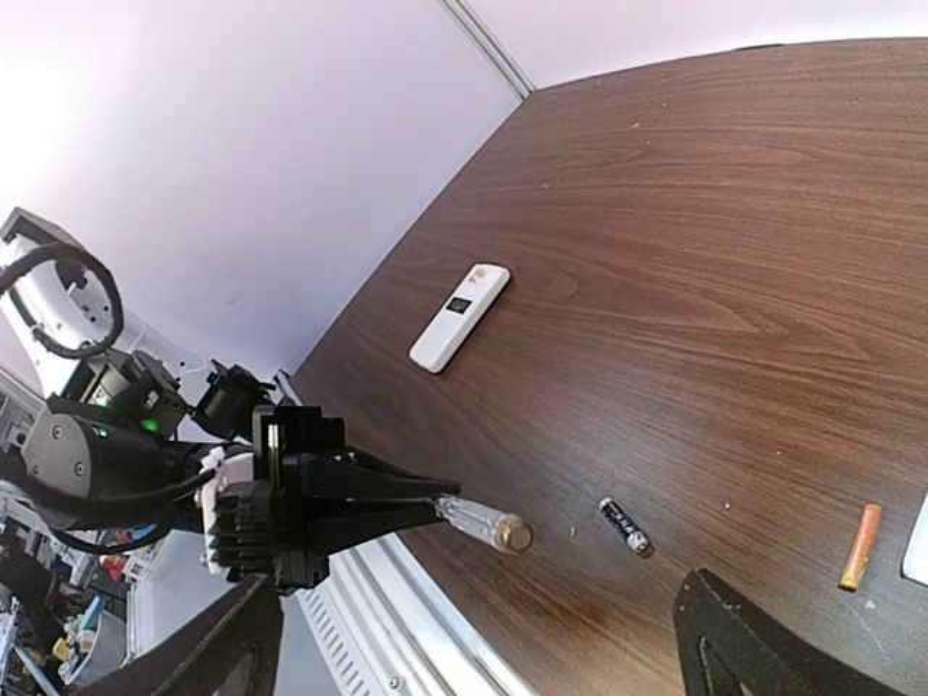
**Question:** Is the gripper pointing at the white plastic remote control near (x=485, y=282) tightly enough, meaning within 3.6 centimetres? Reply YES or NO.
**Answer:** NO

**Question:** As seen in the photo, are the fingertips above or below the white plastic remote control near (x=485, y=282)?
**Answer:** below

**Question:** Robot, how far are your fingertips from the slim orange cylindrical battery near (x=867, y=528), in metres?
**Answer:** roughly 0.212 metres

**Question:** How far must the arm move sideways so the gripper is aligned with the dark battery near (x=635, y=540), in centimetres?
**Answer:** 9.3 centimetres to the right

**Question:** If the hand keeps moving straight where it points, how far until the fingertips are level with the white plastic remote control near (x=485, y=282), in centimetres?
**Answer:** roughly 43.7 centimetres

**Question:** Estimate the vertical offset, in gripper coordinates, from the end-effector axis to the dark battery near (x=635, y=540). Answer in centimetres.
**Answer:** 11.9 centimetres down

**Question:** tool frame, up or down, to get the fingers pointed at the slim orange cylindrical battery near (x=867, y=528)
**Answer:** down

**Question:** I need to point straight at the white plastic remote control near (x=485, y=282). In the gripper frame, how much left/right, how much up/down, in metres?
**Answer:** 0.012 metres to the right, 0.059 metres down

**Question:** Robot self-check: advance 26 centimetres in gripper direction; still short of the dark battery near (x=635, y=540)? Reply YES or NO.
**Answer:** NO

